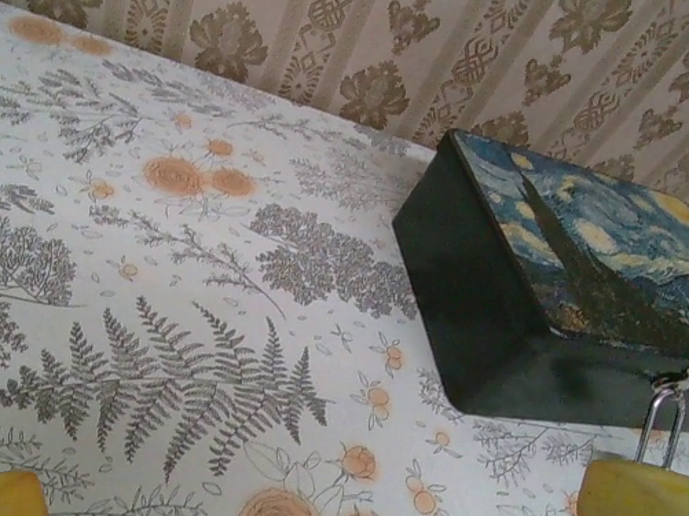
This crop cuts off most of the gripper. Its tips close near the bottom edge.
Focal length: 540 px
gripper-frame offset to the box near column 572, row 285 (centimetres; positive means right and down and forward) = [14.7, 5.1, 19.8]
